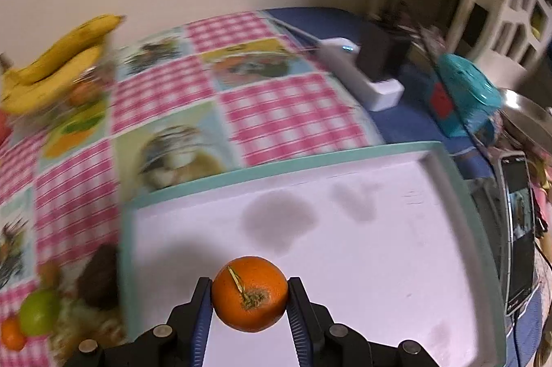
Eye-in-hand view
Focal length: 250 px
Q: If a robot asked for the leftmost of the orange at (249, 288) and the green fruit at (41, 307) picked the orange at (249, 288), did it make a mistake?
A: yes
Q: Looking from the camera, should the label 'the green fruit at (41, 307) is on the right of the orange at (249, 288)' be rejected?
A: yes
